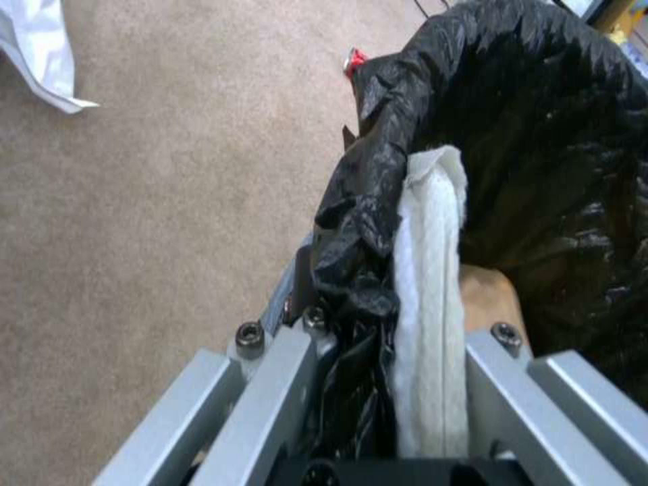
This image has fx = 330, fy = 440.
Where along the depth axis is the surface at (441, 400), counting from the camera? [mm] 86 millimetres, roughly.
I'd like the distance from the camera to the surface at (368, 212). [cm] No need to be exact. Approximately 10 centimetres.
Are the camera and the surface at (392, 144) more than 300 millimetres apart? no
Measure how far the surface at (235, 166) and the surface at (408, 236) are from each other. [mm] I'd say 556 millimetres.
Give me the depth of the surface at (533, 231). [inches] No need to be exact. 8 inches.
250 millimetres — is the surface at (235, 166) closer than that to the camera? no
